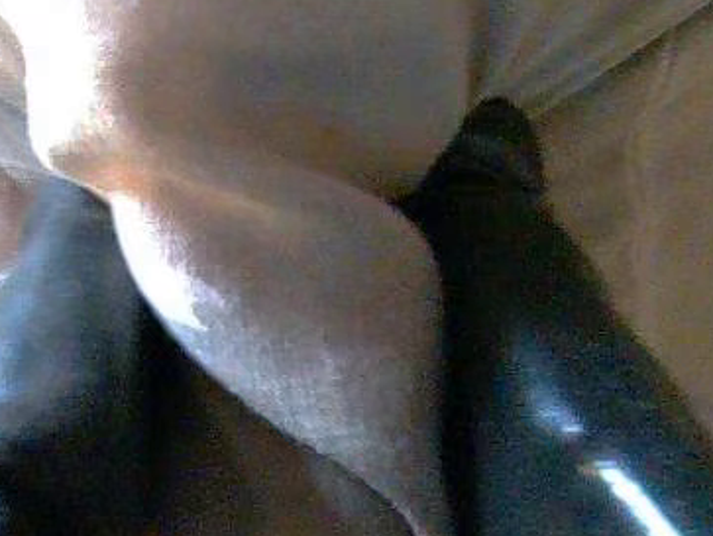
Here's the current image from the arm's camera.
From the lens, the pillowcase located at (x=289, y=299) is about 6 centimeters away.
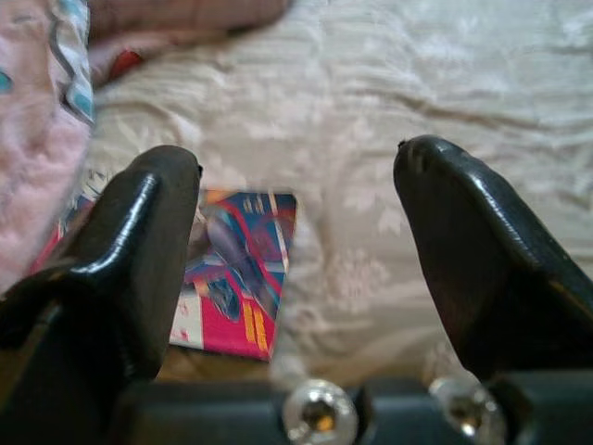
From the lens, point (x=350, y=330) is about 29 centimeters away.
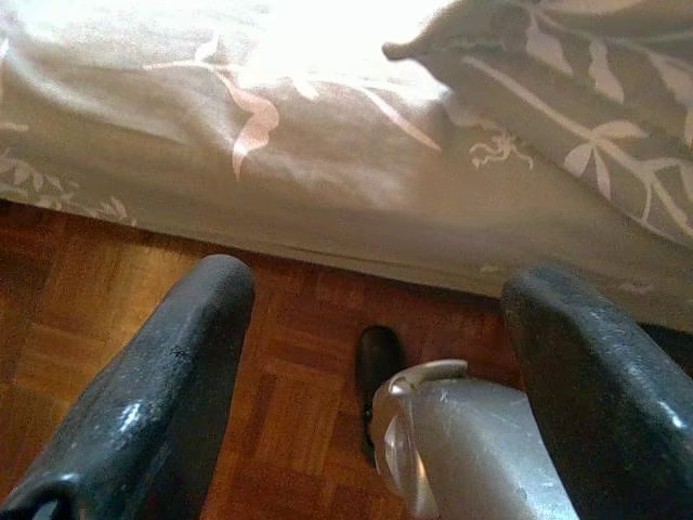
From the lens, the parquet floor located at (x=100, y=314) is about 72 centimeters away.
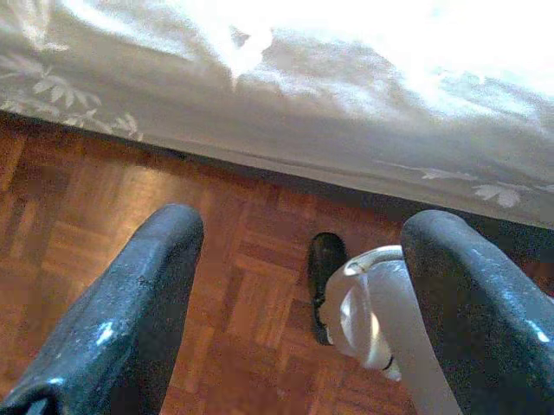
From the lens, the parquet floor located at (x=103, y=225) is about 73 centimeters away.
